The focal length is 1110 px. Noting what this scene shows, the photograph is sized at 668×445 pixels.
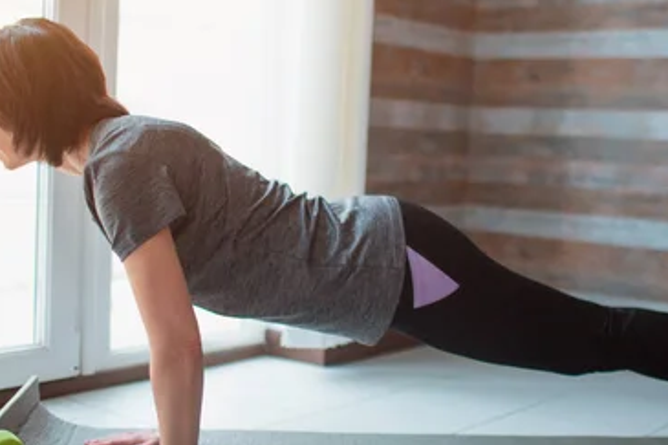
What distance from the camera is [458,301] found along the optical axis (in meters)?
2.03

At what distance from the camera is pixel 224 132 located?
11.2ft

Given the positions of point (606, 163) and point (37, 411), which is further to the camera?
point (606, 163)

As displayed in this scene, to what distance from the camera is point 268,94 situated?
3.47 meters

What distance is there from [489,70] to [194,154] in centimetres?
229

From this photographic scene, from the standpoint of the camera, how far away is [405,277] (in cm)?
202

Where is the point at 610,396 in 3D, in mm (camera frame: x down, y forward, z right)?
(505, 3194, 802)

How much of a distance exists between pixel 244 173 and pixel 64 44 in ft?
1.27

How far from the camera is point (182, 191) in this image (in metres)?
1.94

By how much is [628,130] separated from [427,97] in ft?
2.29

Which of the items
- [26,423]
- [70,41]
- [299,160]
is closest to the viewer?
[70,41]

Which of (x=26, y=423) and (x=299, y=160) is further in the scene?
(x=299, y=160)

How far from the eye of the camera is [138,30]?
3.12m

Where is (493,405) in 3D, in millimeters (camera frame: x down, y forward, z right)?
(505, 3045, 439)

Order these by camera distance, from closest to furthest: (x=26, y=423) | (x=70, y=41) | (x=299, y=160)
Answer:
(x=70, y=41) → (x=26, y=423) → (x=299, y=160)

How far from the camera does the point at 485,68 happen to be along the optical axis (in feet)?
13.3

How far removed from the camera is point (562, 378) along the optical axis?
3418mm

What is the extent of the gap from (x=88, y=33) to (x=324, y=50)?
734mm

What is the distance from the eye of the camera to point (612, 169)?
12.3 ft

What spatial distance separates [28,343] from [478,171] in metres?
1.84

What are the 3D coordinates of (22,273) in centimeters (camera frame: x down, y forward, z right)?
(13, 291, -81)

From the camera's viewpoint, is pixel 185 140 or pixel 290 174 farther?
pixel 290 174

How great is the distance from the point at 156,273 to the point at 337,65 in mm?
1626
